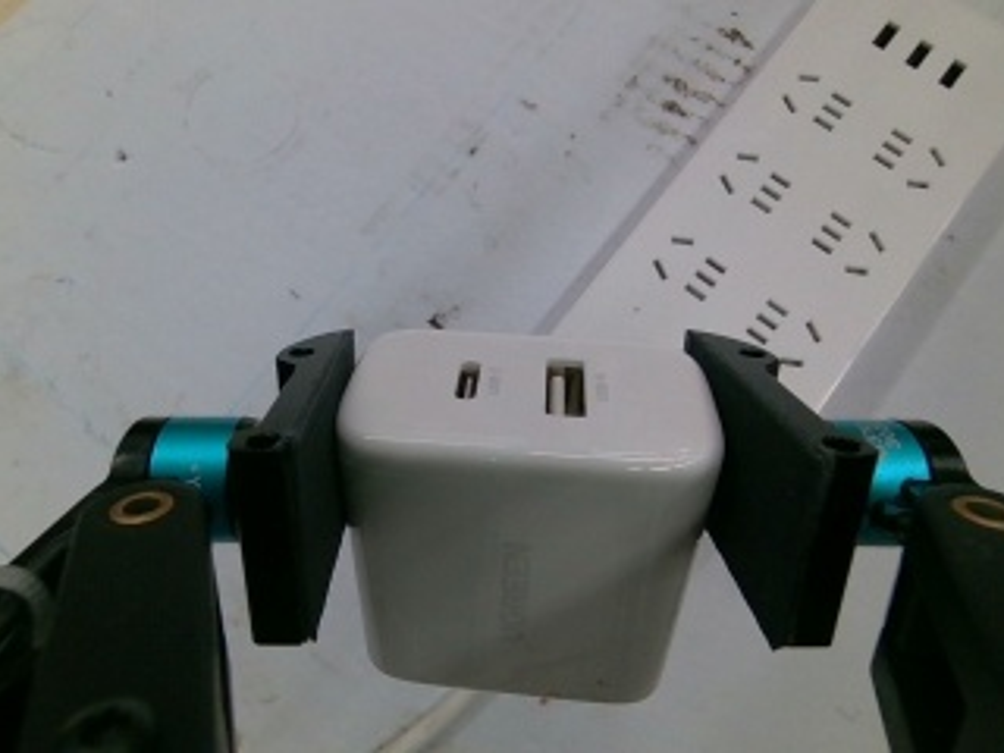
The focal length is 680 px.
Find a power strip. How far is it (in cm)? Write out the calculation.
Position in the image: (773, 252)
Edge pixels: (713, 129), (911, 278)
Apparent span = sqrt((911 - 713)^2 + (278 - 129)^2) = 248 px
True span ≈ 8.7 cm
Distance = focal length * true span / apparent span = 680 * 8.7 / 248 = 23.9 cm
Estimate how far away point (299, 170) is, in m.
0.284
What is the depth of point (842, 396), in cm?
25.4
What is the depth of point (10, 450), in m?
0.260
